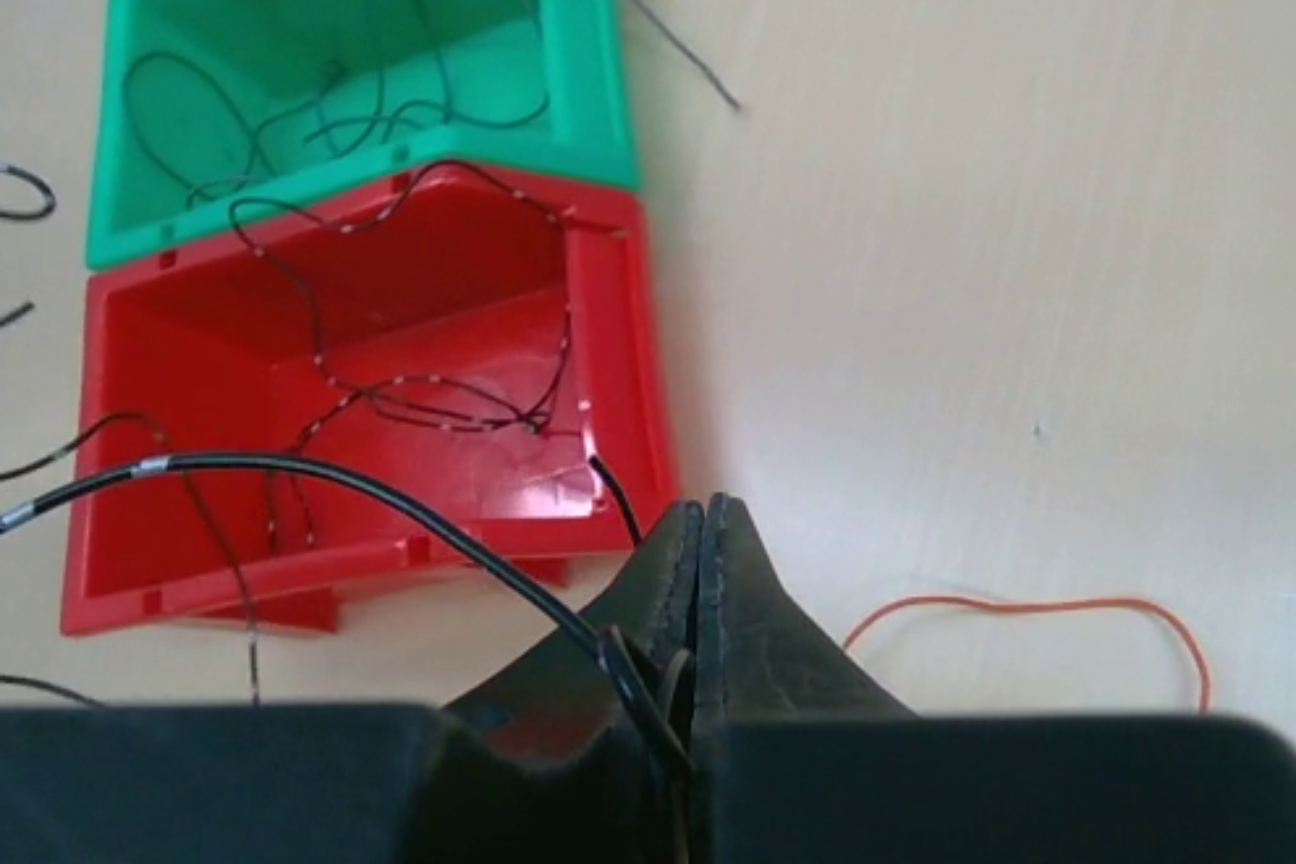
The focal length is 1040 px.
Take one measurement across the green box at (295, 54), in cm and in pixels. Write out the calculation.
Physical span ~ 18.2 cm
Edge pixels: (102, 84), (615, 6)
Span in the image = sqrt((615 - 102)**2 + (84 - 6)**2) = 519 px
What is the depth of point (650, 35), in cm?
39.7
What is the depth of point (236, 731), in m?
0.034
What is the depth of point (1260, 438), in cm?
29.0
